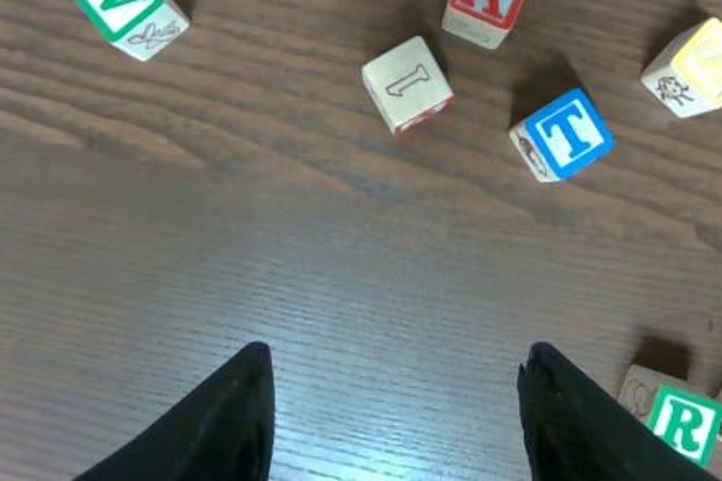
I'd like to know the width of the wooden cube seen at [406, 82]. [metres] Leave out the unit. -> 0.031
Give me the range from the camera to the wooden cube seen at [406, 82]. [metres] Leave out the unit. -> 0.226
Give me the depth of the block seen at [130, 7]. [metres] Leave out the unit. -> 0.226
